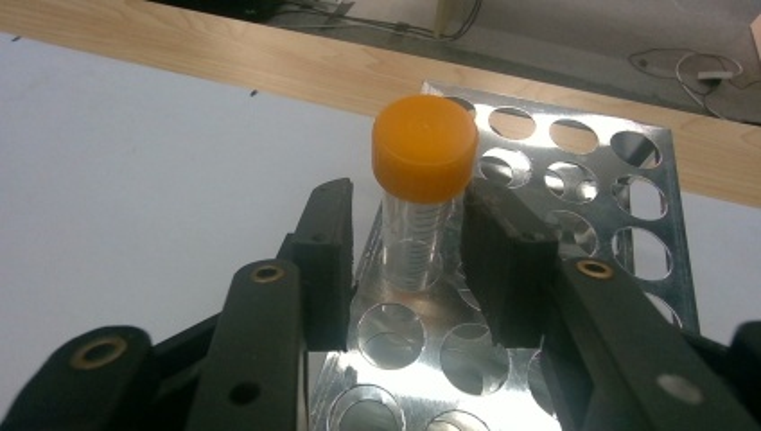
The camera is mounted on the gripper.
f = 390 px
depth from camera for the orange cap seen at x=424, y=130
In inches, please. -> 3.0 inches
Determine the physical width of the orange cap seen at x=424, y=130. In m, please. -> 0.020 metres
